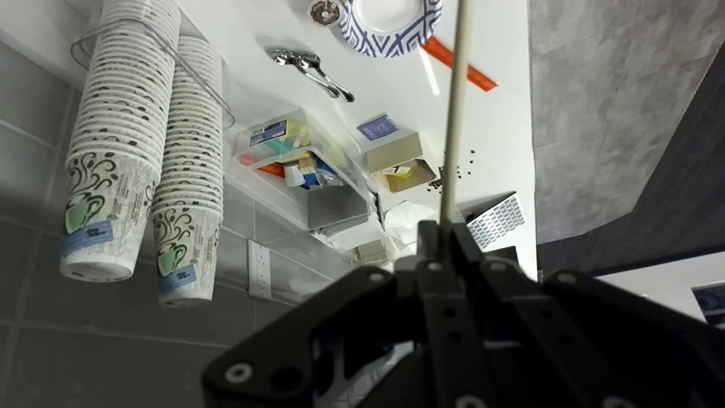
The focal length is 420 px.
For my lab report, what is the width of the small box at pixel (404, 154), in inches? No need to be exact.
6in
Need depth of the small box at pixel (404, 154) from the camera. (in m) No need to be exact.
0.91m
